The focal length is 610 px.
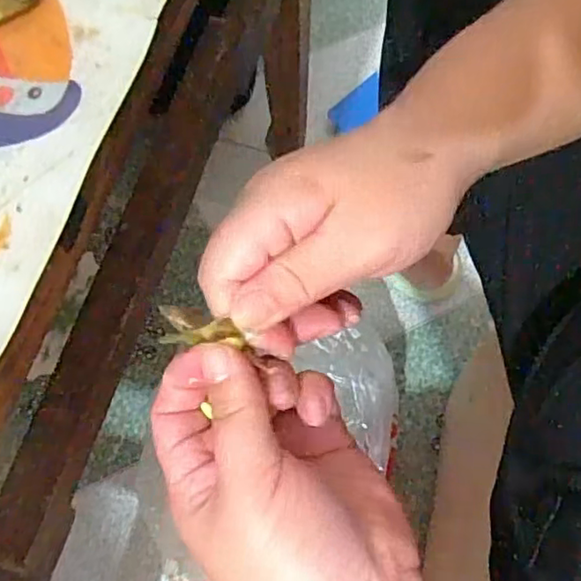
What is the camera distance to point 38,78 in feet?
0.767

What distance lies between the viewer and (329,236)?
20.8cm

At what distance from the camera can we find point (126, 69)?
0.773ft

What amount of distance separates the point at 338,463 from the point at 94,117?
0.154 meters

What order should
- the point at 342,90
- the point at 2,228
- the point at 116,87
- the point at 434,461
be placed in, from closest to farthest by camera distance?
the point at 2,228
the point at 116,87
the point at 434,461
the point at 342,90

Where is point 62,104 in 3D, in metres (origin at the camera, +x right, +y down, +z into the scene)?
(-0.084, -0.068, 0.229)

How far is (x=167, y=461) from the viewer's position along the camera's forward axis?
221 mm

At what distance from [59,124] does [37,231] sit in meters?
0.043

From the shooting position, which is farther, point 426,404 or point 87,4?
point 426,404

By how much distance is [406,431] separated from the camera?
0.693 meters

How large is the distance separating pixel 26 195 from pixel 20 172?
0.033 feet

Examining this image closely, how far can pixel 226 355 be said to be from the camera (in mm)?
208

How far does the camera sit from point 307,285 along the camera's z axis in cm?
21.1

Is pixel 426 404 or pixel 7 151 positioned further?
pixel 426 404

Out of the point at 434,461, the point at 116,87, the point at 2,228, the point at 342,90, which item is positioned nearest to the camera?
the point at 2,228

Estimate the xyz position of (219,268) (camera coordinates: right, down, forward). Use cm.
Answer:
(-2.5, -0.7, 21.3)

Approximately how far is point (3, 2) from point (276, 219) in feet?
0.461

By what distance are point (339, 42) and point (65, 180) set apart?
0.782m

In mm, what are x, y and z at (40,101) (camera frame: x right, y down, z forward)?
(-92, -69, 229)

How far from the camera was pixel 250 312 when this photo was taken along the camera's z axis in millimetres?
212

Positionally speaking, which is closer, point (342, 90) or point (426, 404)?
point (426, 404)

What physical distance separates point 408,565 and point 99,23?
0.230m

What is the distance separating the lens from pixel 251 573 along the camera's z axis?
185 millimetres
